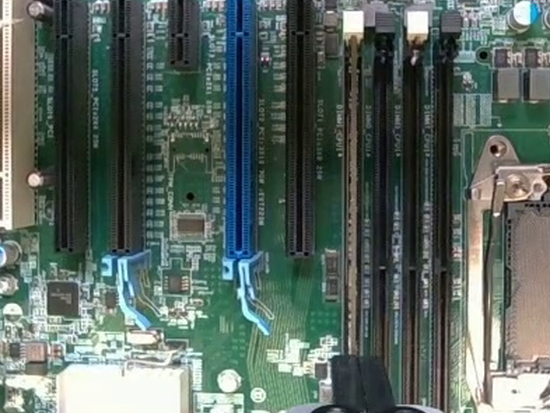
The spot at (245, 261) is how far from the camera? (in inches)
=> Relative to the camera, the spot at (245, 261) sits at a depth of 7.3 in.
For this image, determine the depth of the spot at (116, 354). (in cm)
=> In this image, the depth of the spot at (116, 354) is roughly 20.8 cm.
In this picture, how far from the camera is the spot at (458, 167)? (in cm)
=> The depth of the spot at (458, 167) is 18.6 cm.
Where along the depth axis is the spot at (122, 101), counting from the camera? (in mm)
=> The z-distance from the camera to the spot at (122, 101) is 195 mm.
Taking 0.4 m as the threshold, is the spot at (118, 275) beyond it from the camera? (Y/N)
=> N
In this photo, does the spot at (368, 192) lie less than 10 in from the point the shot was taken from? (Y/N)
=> Y
